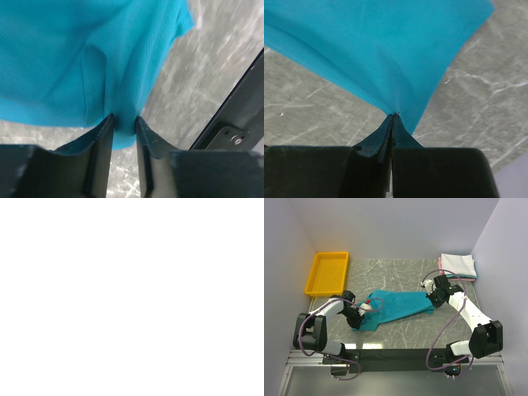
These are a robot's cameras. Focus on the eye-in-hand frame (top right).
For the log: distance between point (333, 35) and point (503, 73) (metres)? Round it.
0.26 metres
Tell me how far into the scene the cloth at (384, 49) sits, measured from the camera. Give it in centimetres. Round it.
22 centimetres
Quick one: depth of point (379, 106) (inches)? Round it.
10 inches
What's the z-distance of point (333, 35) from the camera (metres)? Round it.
0.21 metres
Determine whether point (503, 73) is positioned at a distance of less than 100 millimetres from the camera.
No
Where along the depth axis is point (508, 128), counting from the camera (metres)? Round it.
0.31 metres
